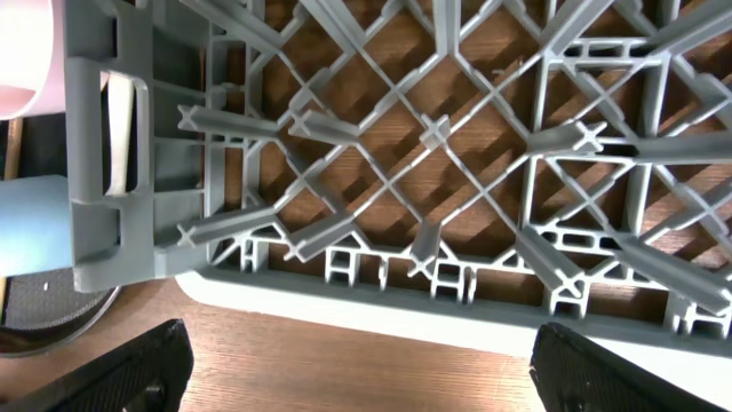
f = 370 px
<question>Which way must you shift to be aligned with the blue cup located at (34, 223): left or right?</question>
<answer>Left.</answer>
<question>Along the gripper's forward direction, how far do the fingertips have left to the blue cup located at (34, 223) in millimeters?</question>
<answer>About 155 mm.</answer>
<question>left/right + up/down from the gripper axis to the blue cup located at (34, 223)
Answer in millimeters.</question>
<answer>Left: 230 mm / down: 48 mm.</answer>
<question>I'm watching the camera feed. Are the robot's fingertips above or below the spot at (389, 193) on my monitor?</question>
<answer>Below.</answer>
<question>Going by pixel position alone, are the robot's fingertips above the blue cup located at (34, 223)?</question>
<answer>No.</answer>
